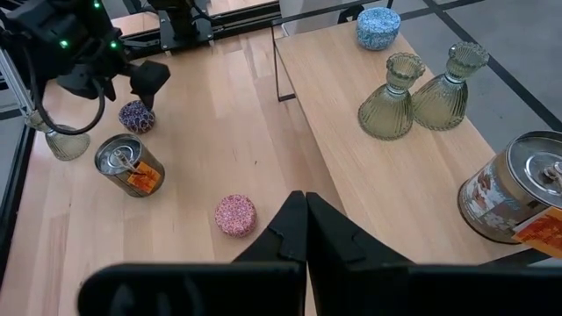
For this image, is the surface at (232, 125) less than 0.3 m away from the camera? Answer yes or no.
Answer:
No.
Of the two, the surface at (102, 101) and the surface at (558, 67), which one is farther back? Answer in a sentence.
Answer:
The surface at (558, 67) is further away.
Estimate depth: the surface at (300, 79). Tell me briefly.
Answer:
Estimated at 0.416 m.
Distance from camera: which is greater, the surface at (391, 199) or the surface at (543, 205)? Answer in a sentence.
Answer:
The surface at (391, 199), it's more distant.
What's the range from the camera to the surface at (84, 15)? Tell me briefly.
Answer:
0.376 m or so.
